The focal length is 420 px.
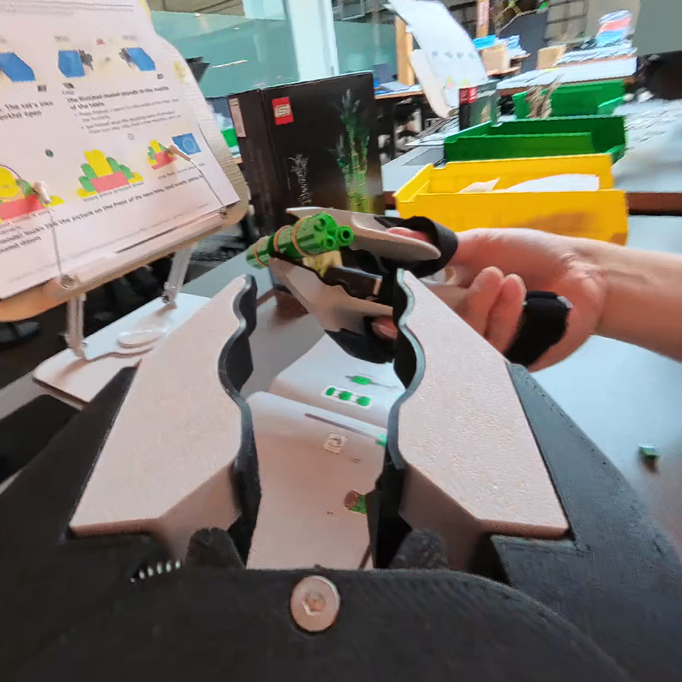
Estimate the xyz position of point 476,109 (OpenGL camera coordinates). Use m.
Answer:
(0.393, 0.684, -1.190)

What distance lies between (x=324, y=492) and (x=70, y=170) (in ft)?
1.202

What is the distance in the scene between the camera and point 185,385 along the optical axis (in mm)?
87

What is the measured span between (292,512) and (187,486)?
0.814ft

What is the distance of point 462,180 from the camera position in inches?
28.89

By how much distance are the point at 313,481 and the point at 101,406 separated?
249mm

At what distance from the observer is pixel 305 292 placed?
0.675 feet

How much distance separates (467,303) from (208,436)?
0.178 meters

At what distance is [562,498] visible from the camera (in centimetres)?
6.9

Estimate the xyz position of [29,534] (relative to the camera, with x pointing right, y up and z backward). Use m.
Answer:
(-0.046, -0.028, -0.062)

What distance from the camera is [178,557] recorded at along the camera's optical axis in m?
0.068

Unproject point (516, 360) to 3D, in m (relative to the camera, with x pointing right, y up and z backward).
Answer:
(0.092, -0.009, -0.224)

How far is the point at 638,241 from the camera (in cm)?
60.0

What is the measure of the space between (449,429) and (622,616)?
33mm

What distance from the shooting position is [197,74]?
1.704 m

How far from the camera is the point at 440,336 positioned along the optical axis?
10.2 centimetres

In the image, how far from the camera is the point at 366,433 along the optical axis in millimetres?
338
